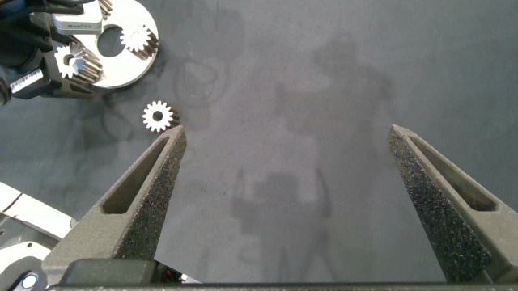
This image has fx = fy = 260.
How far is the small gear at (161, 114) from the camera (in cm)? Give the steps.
Actual span ≈ 4.4 cm
Edge pixels: (143, 122), (174, 109)
Span in the image = √((174 - 143)² + (122 - 109)²) = 34 px
Depth = focal length · actual span / span in the image = 260 · 4.4 / 34 = 33.6 cm
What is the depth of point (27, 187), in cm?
38.3
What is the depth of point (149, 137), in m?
0.38
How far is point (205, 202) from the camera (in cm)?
36.7
